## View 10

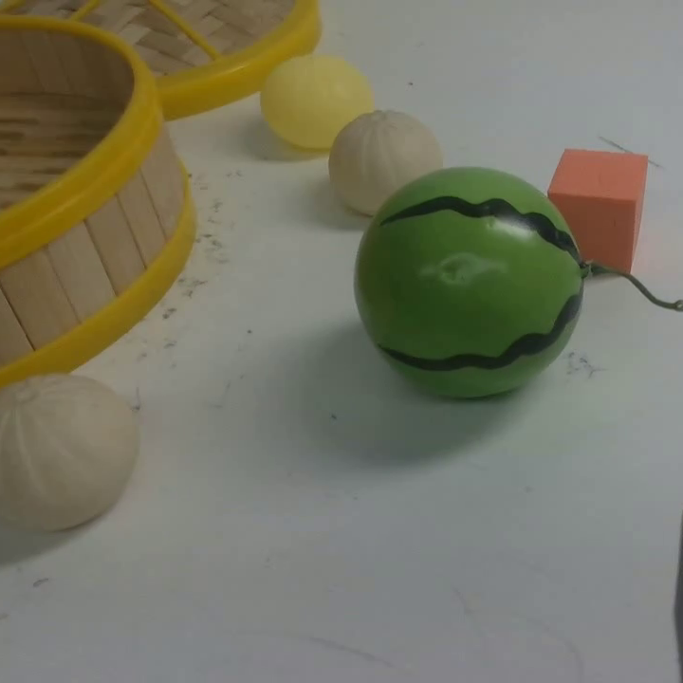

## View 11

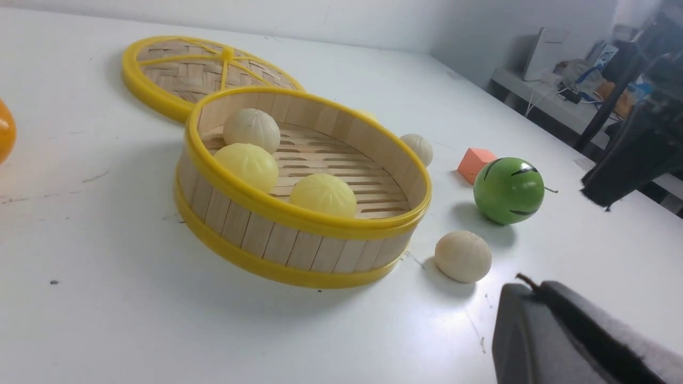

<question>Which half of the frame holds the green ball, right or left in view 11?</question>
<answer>right</answer>
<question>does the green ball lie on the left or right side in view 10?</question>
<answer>right</answer>
